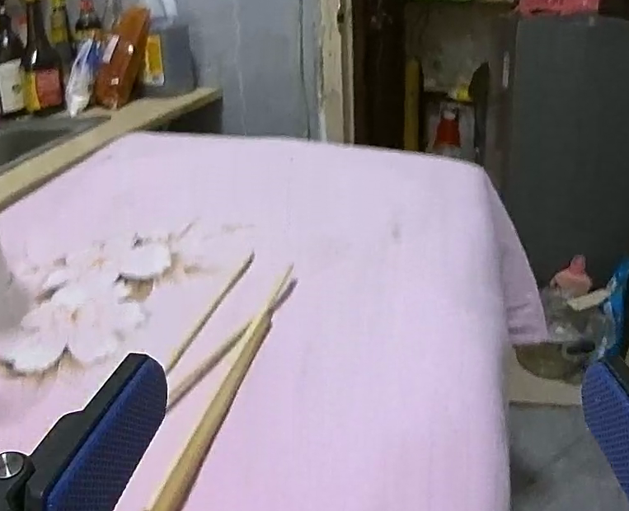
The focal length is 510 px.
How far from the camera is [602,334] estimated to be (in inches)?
43.03

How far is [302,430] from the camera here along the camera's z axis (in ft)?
0.720

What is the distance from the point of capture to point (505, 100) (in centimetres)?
117.9

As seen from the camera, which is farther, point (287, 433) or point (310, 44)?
point (310, 44)

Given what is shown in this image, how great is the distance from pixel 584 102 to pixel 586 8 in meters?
0.591

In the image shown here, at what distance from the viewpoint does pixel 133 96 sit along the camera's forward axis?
2.928 ft

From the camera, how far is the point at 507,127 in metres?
1.184

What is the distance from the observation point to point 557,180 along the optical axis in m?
1.154

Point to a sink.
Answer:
(28, 142)

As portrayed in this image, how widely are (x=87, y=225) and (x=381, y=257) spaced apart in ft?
0.856

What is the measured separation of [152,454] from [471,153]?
1703mm

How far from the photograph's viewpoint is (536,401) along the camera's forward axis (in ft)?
3.596

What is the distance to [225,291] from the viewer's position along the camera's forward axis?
1.070 ft

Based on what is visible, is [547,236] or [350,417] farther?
[547,236]

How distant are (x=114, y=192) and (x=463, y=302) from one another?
0.358 metres

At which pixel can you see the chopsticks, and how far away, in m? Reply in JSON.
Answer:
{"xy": [217, 409], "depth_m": 0.233}

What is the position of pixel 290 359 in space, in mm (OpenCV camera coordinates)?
(-13, 55, 264)

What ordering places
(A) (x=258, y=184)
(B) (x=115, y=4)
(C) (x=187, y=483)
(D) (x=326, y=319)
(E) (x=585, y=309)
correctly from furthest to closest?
1. (E) (x=585, y=309)
2. (B) (x=115, y=4)
3. (A) (x=258, y=184)
4. (D) (x=326, y=319)
5. (C) (x=187, y=483)

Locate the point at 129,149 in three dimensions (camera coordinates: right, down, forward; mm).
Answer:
(-231, -126, 586)
